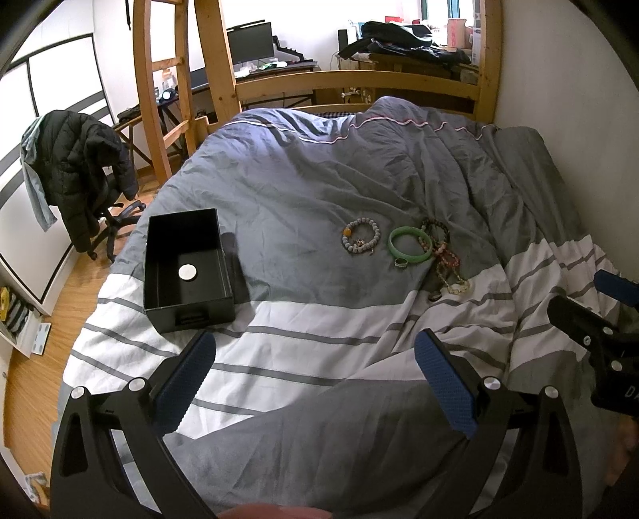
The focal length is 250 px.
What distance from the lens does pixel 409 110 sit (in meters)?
0.617

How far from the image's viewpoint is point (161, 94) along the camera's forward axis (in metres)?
1.277

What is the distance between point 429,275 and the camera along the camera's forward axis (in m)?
0.351

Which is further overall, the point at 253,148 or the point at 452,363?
the point at 253,148

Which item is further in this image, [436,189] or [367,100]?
[367,100]

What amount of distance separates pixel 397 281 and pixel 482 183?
0.300 meters

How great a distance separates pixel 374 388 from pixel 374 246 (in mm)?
240

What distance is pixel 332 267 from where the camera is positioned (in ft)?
1.194

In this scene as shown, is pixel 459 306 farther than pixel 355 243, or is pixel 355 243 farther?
pixel 355 243

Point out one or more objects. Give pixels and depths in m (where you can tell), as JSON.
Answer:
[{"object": "round silver disc", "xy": [188, 272], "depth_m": 0.360}, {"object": "striped duvet", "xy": [319, 318], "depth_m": 0.314}, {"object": "monitor", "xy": [249, 42]}, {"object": "dark jacket", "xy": [76, 171]}, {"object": "grey beaded bracelet", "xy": [361, 240]}, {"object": "small ring", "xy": [401, 262]}]

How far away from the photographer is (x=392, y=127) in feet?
1.848

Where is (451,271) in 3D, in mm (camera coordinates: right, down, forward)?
(211, 9, 349)

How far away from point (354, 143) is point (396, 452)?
588 mm

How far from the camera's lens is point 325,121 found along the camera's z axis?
27.41 inches

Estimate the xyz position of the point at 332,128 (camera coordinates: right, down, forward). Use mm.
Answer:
(44, -415, 665)

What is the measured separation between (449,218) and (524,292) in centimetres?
17.0

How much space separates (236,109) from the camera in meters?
0.778

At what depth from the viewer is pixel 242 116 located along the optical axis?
0.602m
